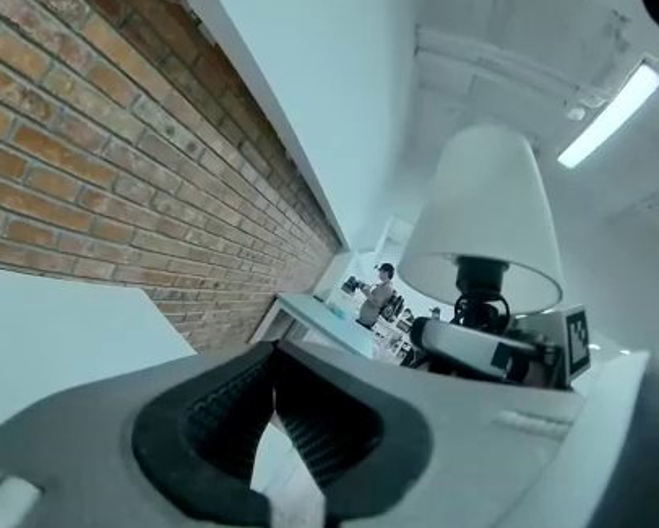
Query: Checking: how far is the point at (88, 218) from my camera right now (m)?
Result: 0.374 metres.
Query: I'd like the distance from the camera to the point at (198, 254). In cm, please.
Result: 80.1 centimetres.
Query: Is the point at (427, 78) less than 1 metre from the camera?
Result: No.
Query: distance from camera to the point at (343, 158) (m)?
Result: 1.182 metres.
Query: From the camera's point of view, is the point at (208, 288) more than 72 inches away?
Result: No.
